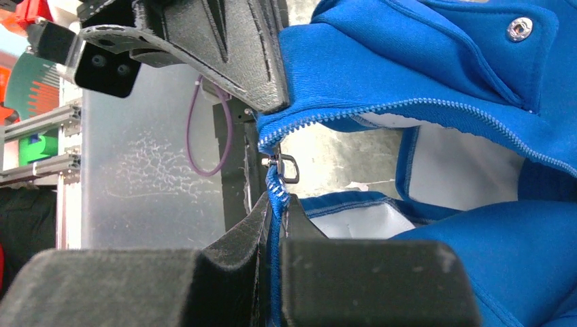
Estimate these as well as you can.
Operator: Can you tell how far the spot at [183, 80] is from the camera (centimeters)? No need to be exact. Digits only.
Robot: 60
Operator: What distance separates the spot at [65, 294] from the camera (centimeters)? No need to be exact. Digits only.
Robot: 3
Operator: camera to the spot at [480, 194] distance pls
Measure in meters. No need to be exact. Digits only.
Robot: 0.39
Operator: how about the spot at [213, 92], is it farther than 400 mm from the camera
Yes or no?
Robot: yes
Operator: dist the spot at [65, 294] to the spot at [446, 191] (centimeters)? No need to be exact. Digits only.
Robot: 44
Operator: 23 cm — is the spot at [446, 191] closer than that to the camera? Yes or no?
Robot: no
